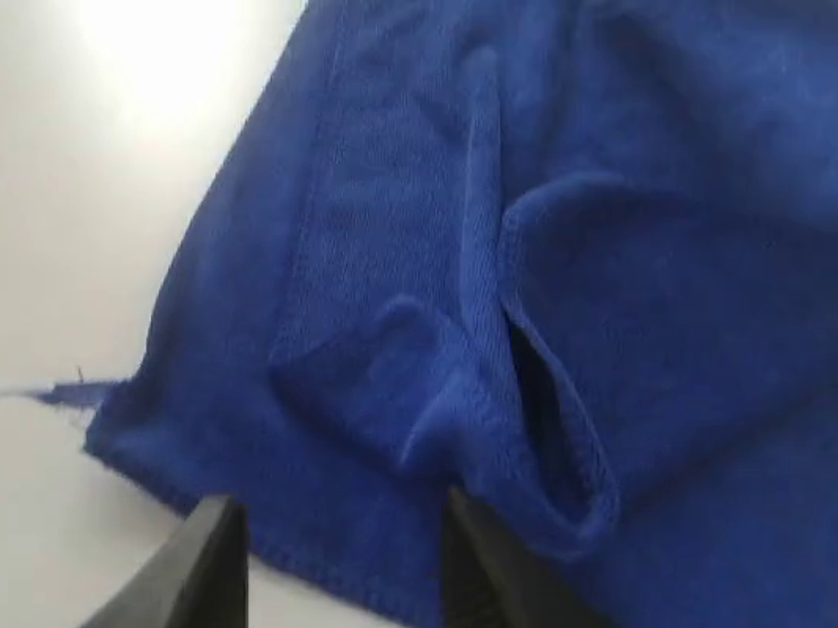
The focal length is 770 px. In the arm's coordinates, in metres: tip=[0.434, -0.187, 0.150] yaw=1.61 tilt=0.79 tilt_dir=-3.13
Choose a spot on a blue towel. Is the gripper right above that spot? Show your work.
Blue towel: at (508, 251)
Where the gripper would land: (327, 625)
Gap right in the image ≈ 0.065 m
Gap up in the image ≈ 0.127 m
Image right, in the arm's axes = (cos(yaw), sin(yaw)) = (cos(1.61), sin(1.61)) = (-0.039, 0.999)
Image up, in the arm's axes = (-sin(yaw), cos(yaw)) = (-0.999, -0.039)
Move = gap right × image right + gap up × image up = 0.065 × (-0.039, 0.999) + 0.127 × (-0.999, -0.039) = (-0.129, 0.060) m
Target = tip + move = (0.434, -0.187) + (-0.129, 0.060) = (0.305, -0.127) m
Distance to move = √((-0.129)² + 0.060²) = 0.142 m
Lined up (within 0.02 m)? 0.142 ≥ 0.02, so no
